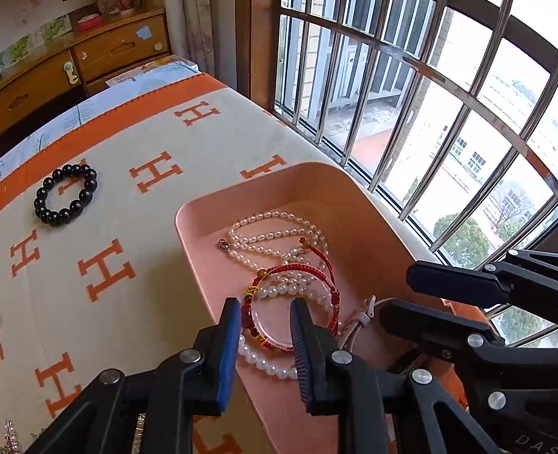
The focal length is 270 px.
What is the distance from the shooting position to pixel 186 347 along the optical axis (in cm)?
15.9

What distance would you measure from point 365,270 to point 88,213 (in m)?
0.257

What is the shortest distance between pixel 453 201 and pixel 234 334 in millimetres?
574

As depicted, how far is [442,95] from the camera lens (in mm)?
395

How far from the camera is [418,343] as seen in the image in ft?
0.313

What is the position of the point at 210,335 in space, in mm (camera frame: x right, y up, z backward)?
(-24, -38, -86)

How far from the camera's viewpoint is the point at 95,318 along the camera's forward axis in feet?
0.523

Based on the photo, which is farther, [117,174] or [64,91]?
[64,91]

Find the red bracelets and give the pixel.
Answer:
[293, 275]

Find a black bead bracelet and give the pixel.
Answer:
[66,199]

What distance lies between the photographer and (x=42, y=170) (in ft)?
0.799

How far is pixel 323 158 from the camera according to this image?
0.271m

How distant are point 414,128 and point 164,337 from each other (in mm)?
580

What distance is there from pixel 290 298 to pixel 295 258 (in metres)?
0.031

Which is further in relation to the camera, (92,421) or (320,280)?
(320,280)

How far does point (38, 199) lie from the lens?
20.4 cm

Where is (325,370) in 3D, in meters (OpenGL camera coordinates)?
(0.015, -0.044, -0.072)

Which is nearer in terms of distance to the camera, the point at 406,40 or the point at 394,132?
the point at 406,40

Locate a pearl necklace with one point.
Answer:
(276, 228)

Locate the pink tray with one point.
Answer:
(194, 249)

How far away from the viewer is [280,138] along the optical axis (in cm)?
28.3
